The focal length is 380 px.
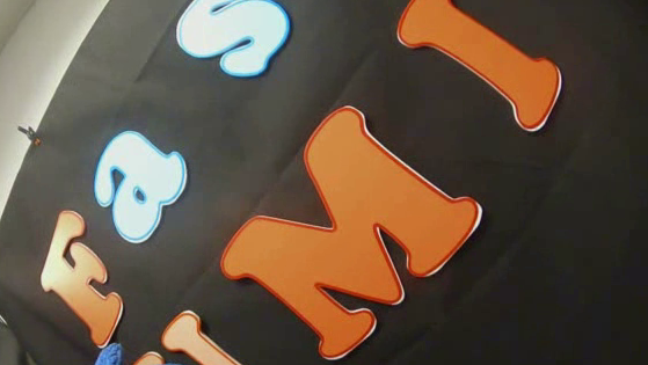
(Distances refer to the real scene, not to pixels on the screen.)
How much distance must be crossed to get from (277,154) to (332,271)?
243 millimetres

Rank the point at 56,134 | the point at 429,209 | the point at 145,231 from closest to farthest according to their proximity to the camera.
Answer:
the point at 429,209, the point at 145,231, the point at 56,134

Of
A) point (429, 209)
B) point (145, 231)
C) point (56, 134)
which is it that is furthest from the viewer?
point (56, 134)

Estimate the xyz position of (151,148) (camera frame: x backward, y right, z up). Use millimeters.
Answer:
(-731, -363, 89)

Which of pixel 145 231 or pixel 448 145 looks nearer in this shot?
pixel 448 145

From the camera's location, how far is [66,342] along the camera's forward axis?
0.677m

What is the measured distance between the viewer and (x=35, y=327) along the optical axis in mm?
704

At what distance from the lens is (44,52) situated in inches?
56.33

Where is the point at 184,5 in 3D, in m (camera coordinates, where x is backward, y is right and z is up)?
(-0.756, -0.277, 0.491)

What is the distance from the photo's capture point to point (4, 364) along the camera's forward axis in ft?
2.092

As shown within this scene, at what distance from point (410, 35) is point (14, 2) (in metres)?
2.319

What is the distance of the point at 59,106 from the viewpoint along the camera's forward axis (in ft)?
2.795

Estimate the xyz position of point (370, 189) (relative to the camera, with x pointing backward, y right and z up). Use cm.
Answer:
(-60.5, 7.6, -1.1)

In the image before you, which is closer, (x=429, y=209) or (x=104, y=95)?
(x=429, y=209)

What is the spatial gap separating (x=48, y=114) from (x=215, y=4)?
635 mm

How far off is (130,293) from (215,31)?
0.679 m

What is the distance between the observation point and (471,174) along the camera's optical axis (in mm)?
573

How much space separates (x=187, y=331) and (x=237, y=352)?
116 mm

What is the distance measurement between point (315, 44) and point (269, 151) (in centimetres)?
24.6

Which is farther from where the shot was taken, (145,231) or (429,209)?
(145,231)

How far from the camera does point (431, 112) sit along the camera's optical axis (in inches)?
23.43

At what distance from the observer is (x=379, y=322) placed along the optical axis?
576 millimetres

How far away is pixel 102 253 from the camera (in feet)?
2.370
